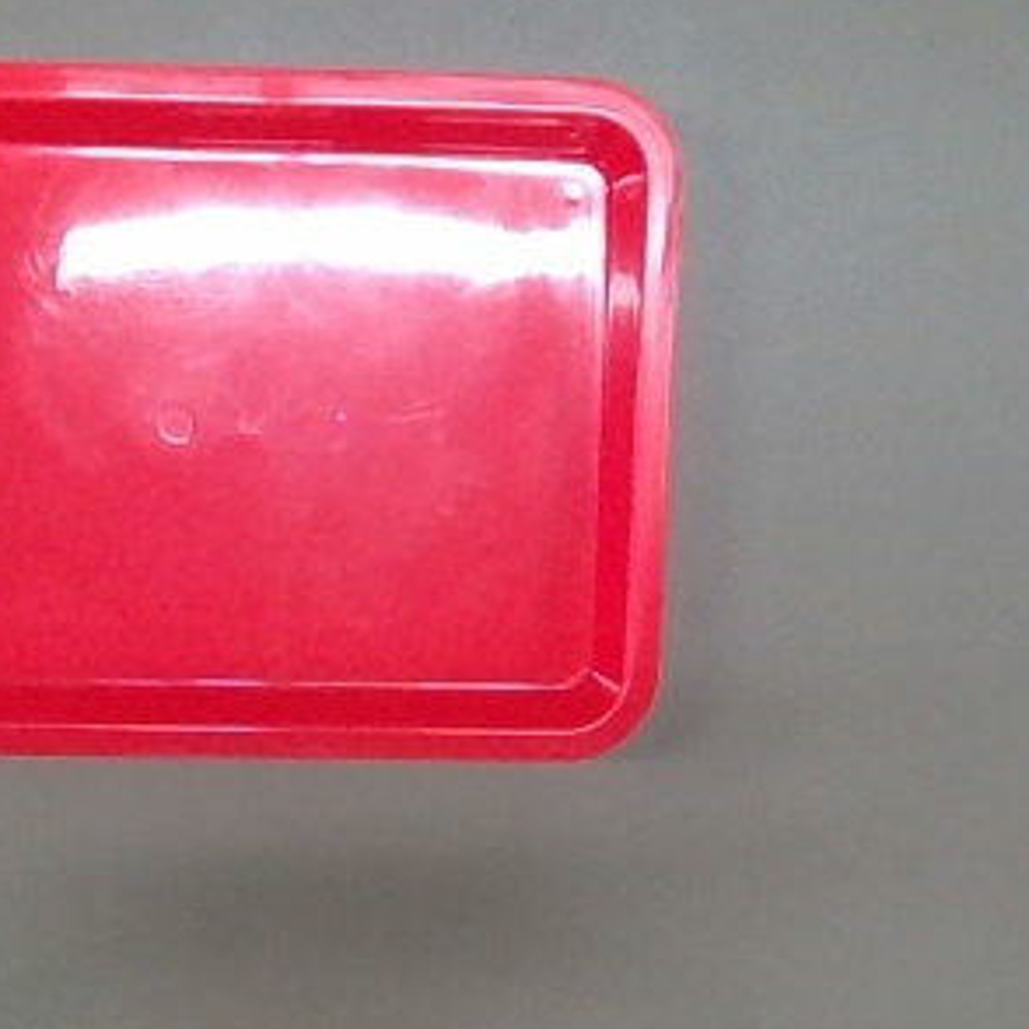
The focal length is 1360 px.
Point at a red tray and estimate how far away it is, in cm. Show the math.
Pixel: (239, 404)
Opposite edges: (231, 758), (241, 69)
Apparent span = √((241 - 231)² + (758 - 69)²) = 689 px
True span ≈ 26.2 cm
Distance = focal length · true span / apparent span = 1360 · 26.2 / 689 = 51.7 cm
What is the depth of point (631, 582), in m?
0.540
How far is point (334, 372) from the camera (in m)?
0.548
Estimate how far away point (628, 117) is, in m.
0.508
